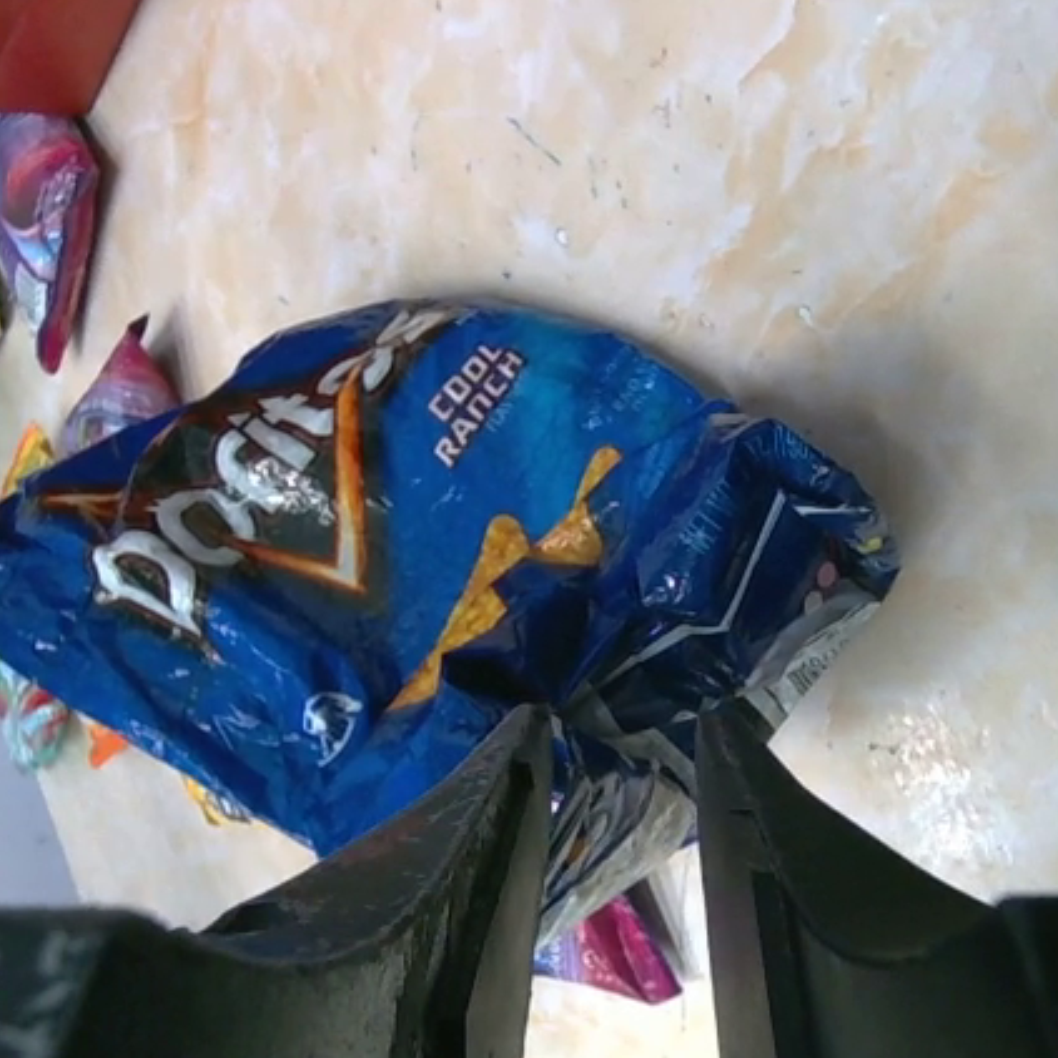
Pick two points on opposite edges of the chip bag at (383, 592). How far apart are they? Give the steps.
Actual size ≈ 14.9 cm
Edges: (251, 813), (548, 318)
Apparent size = √((548 − 251)² + (813 − 318)²) = 577 px
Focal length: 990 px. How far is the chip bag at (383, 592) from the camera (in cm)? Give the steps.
Distance = focal length × actual size / apparent size = 990 × 14.9 / 577 = 25.6 cm
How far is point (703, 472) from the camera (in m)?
0.208
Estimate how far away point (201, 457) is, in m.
0.263
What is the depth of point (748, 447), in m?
0.203
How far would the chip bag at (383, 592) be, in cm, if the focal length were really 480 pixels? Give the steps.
Distance = focal length × actual size / apparent size = 480 × 14.9 / 577 = 12.4 cm
